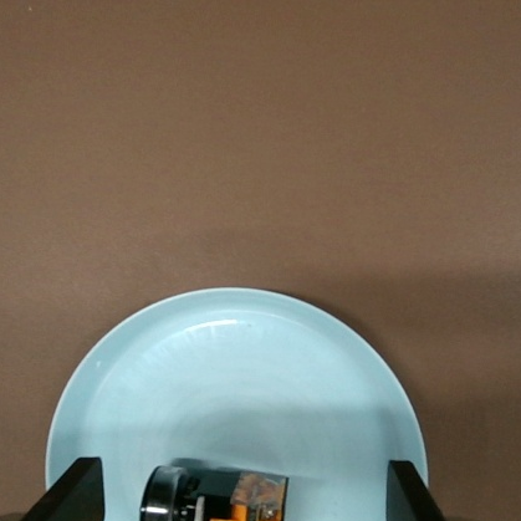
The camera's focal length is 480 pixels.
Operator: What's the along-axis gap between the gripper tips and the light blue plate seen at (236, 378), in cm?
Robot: 8.4 centimeters
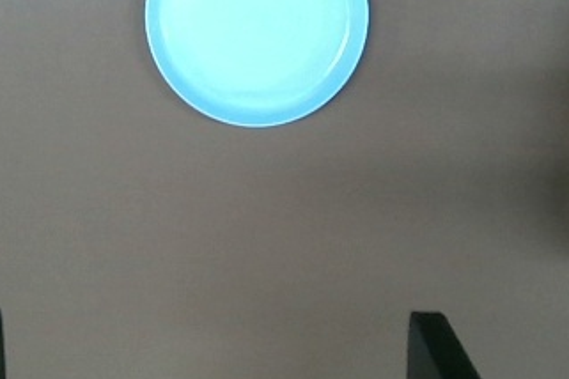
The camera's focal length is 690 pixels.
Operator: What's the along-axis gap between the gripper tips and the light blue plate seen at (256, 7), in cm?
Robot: 43.3 centimeters
